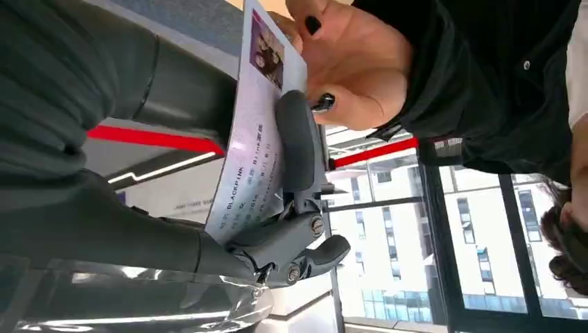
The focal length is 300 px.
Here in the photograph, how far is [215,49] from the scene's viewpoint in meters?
1.995
